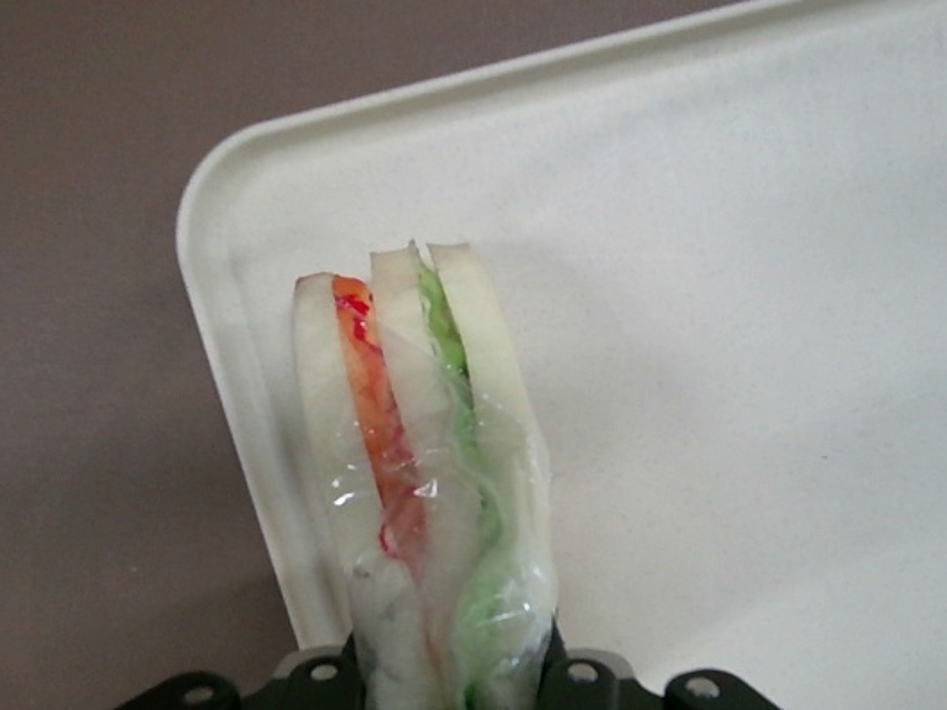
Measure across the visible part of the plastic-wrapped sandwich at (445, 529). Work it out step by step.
Real size ≈ 4.0 cm
Endpoints: (337, 546), (546, 514)
Size in pixels = √((546 - 337)² + (546 - 514)²) = 211 px
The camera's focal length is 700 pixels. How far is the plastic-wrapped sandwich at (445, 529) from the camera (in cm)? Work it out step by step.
Distance from the camera = focal length × real size / size in pixels = 700 × 4.0 / 211 = 13.3 cm
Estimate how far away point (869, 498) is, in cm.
22.4
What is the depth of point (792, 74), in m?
0.206
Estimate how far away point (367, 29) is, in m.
0.202
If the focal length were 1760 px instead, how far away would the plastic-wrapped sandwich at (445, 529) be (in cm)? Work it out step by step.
Distance from the camera = focal length × real size / size in pixels = 1760 × 4.0 / 211 = 33.4 cm
